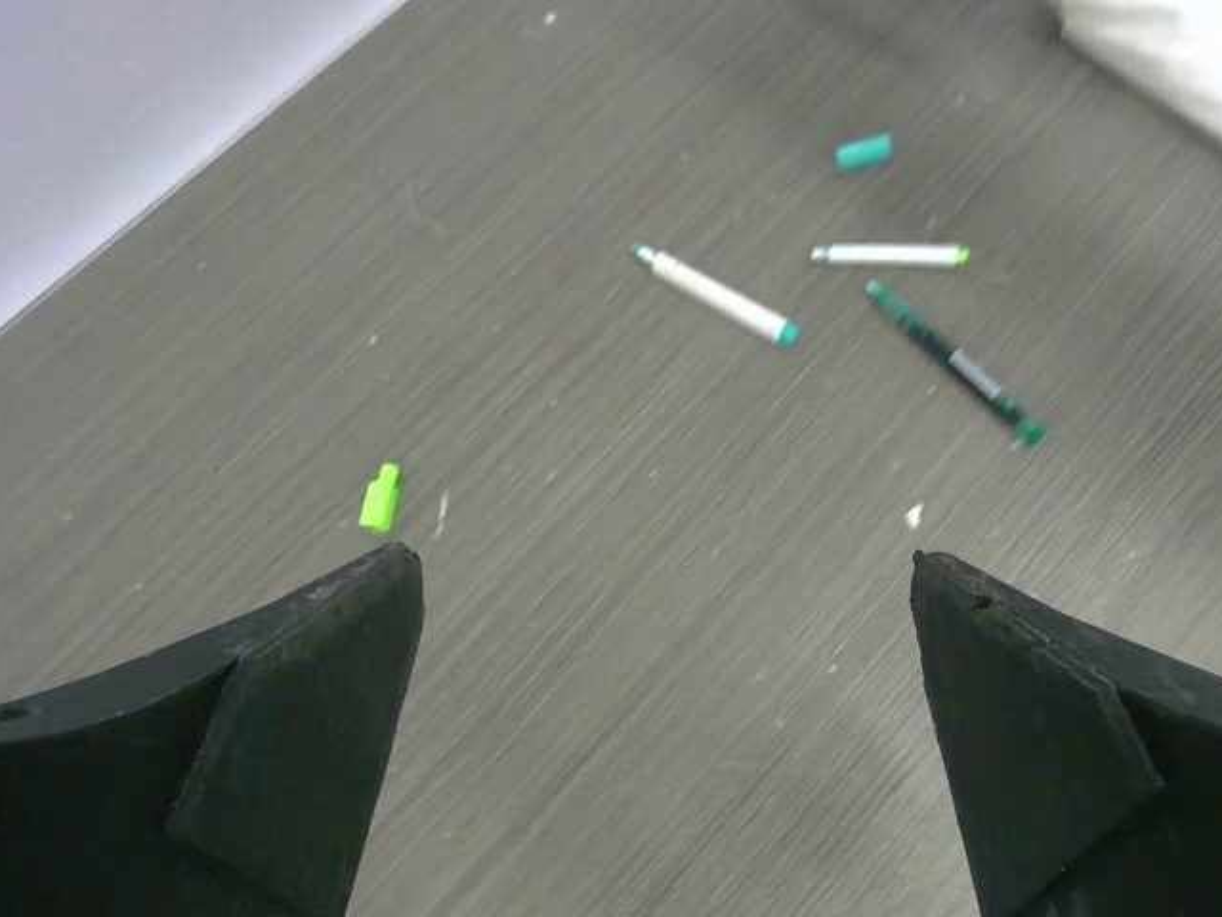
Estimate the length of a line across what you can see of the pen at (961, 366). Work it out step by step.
True span ~ 12.1 cm
Opposite edges: (869, 281), (1040, 440)
Span in the image = sqrt((1040 - 869)**2 + (440 - 281)**2) = 233 px
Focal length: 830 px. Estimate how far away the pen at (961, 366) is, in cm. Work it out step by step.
Depth = focal length * true span / span in the image = 830 * 12.1 / 233 = 43.1 cm
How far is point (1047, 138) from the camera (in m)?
0.462
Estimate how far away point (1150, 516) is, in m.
0.377
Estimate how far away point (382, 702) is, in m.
0.128
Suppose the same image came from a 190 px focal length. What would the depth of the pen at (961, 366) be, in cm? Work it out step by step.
Depth = focal length * true span / span in the image = 190 * 12.1 / 233 = 9.9 cm
